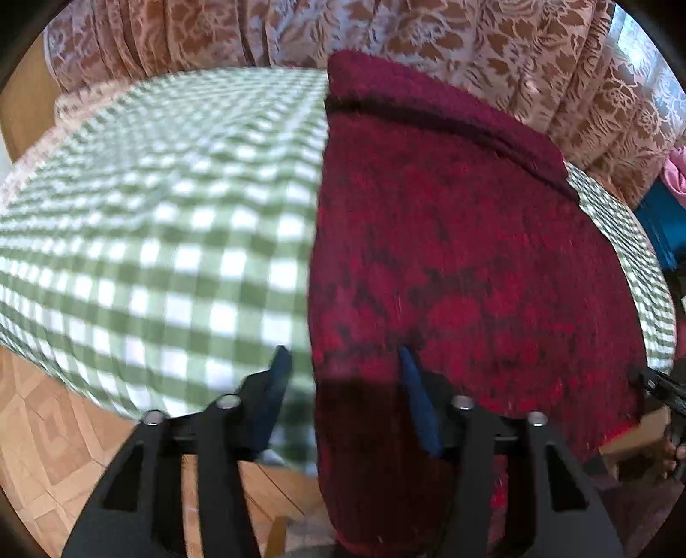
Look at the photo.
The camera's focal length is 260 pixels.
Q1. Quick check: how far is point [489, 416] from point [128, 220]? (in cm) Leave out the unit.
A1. 21.0

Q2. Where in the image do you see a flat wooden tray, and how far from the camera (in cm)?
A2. no flat wooden tray in this image

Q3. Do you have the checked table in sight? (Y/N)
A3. Y

